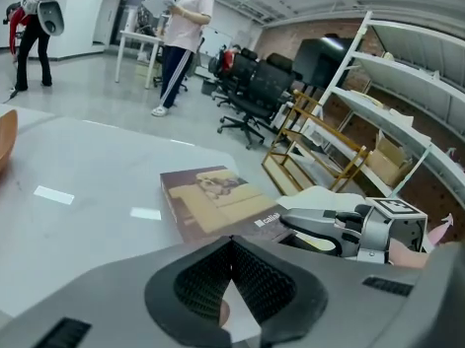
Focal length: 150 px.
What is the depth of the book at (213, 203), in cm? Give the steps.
Actual span ≈ 17.0 cm
Edge pixels: (169, 204), (277, 203)
Span in pixels = √((277 - 169)² + (204 - 203)²) = 108 px
Distance from the camera = focal length × actual span / span in pixels = 150 × 17.0 / 108 = 23.6 cm
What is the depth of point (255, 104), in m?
1.792
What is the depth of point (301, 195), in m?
0.696
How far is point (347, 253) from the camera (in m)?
0.129
